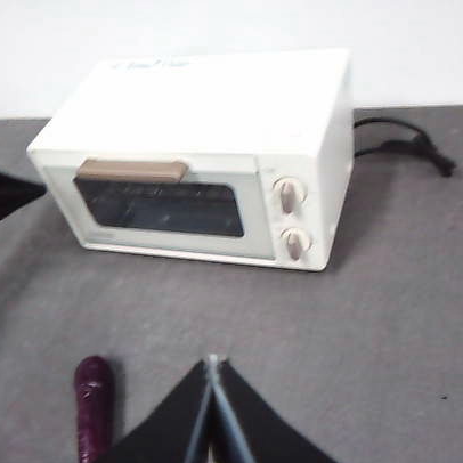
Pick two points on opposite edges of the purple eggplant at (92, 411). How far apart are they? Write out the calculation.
Real span ≈ 3.9 cm
Edges: (78, 411), (113, 411)
Span in the image = 113 - 78 = 35 px
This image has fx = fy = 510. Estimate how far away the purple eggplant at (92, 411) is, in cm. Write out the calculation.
Depth = focal length × real span / span in the image = 510 × 3.9 / 35 = 56.8 cm
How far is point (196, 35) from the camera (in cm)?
87.6
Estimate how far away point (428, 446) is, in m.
0.50
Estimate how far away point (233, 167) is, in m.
0.56
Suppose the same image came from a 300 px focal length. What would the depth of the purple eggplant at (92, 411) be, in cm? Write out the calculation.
Depth = focal length × real span / span in the image = 300 × 3.9 / 35 = 33.4 cm
